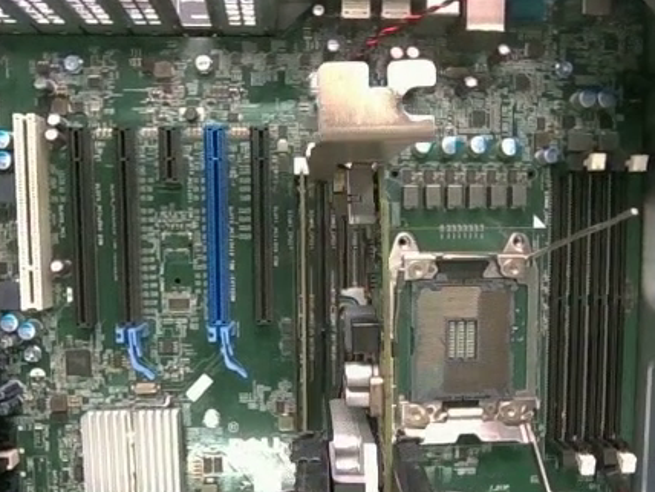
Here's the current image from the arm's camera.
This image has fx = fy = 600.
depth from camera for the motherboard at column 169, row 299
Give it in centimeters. 27.9 cm
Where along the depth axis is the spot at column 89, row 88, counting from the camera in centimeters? 27.5 cm
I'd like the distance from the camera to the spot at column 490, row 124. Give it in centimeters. 29.1 cm
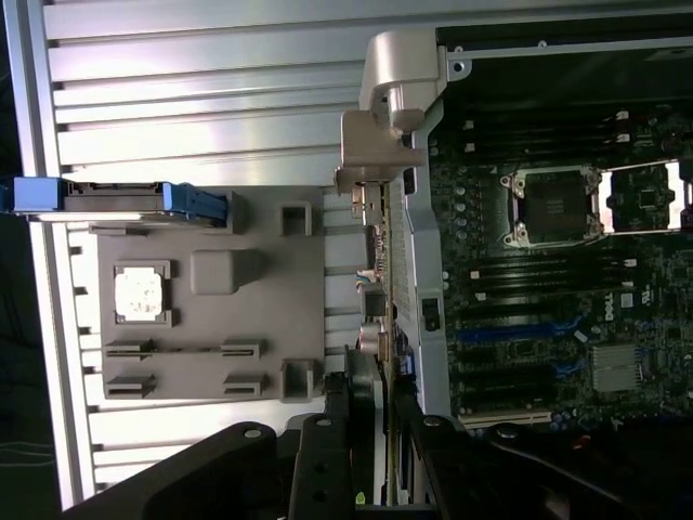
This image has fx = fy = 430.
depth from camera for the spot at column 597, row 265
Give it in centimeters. 40.3 cm
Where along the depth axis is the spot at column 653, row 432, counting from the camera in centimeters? 40.2 cm
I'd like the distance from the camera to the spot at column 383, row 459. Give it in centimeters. 13.3 cm
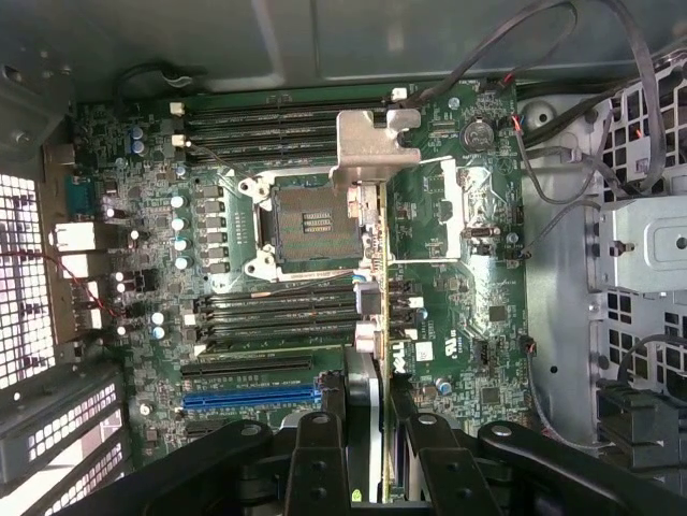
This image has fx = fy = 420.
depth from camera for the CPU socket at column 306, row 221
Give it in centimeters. 28.7 cm
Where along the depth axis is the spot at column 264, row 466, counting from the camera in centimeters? 9.5 cm
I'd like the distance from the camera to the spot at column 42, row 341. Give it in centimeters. 24.5 cm
